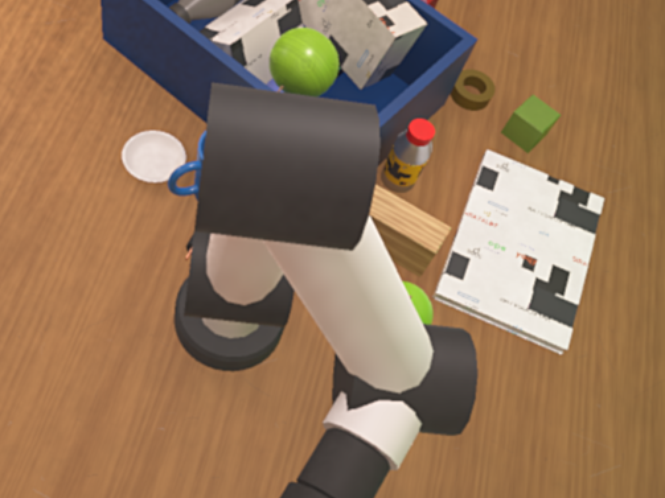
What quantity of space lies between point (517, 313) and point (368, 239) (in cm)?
45.1

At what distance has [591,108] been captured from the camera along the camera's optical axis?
3.731ft

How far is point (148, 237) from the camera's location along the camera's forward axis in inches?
35.04

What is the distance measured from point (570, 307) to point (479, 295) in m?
0.108

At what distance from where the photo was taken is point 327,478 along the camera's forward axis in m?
0.610

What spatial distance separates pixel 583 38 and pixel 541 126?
24.7 cm

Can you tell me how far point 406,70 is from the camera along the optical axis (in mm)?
1072

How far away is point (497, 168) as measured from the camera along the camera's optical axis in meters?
1.030

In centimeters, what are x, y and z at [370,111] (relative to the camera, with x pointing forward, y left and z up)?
(47.4, -2.2, 8.1)

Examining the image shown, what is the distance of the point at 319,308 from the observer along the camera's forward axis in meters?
0.551

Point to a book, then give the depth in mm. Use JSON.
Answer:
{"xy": [521, 251], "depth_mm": 972}

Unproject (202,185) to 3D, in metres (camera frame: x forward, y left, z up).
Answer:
(0.442, 0.073, 0.036)

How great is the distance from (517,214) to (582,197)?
96 mm

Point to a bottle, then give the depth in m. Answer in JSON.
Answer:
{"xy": [409, 156], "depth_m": 0.937}

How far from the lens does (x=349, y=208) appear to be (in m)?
0.458

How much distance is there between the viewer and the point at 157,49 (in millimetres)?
952

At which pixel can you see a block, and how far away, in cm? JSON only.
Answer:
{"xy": [406, 231], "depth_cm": 89.6}
